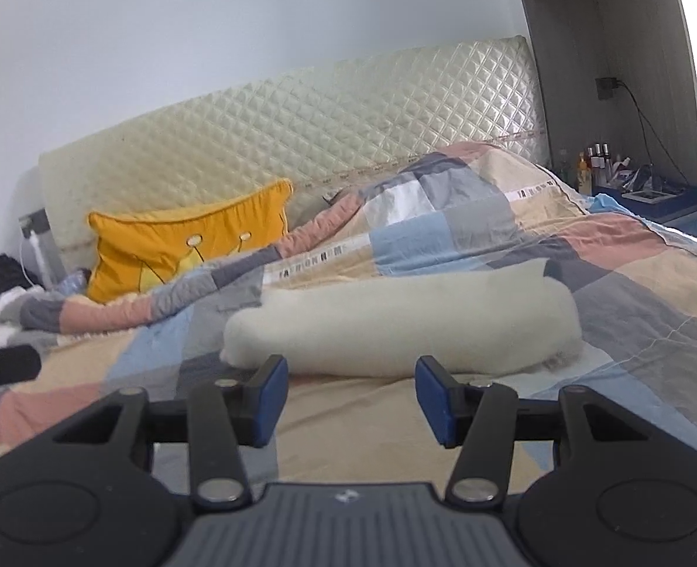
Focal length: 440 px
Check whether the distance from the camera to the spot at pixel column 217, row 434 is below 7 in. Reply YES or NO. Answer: YES.
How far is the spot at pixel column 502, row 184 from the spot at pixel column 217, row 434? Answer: 39.7 in.
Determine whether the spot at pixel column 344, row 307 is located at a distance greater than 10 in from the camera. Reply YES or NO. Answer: YES.
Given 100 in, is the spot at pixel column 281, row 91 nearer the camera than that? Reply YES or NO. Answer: YES.
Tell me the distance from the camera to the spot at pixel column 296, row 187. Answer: 51.5 in.
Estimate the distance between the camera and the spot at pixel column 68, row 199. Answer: 49.8 in.
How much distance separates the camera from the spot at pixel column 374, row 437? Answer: 16.9 in.
